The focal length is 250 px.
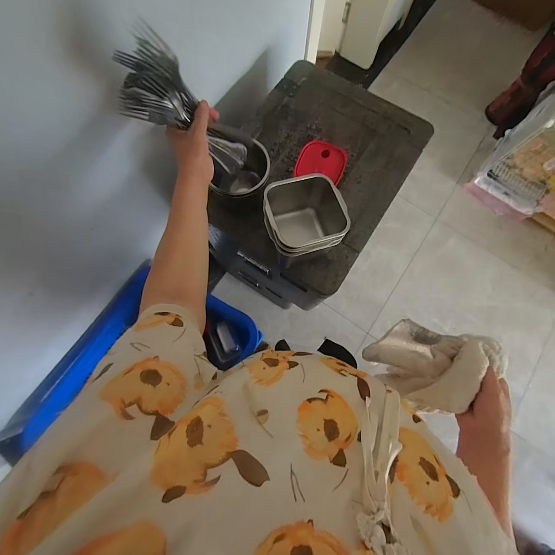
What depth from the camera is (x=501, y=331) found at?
50.15 inches

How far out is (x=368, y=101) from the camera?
2.267 feet

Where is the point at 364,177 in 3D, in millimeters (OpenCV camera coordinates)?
(219, -249, 630)

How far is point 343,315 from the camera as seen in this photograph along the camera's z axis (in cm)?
129.2

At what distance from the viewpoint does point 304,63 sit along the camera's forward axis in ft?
2.355

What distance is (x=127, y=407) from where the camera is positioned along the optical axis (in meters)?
0.175

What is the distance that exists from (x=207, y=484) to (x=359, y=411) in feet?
0.539

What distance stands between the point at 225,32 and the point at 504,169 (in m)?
1.545

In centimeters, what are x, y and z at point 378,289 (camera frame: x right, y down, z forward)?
(53.1, 6.3, 132.0)

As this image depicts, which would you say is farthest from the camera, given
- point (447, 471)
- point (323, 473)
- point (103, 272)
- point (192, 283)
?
point (103, 272)

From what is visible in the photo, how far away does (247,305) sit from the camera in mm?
1293

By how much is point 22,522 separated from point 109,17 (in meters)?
0.662

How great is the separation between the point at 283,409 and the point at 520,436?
1.667 metres

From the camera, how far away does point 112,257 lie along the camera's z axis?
0.749m

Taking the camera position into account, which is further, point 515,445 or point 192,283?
point 515,445

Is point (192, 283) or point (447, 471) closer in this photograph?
point (447, 471)

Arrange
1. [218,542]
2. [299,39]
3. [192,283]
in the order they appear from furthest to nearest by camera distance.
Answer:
[299,39]
[192,283]
[218,542]

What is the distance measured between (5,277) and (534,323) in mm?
2148

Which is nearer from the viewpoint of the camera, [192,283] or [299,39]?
[192,283]

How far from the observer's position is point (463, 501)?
0.730ft

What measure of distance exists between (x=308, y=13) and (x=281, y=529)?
120.2 cm

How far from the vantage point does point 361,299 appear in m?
1.307

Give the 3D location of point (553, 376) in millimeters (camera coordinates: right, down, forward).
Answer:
(1428, 514, 1307)
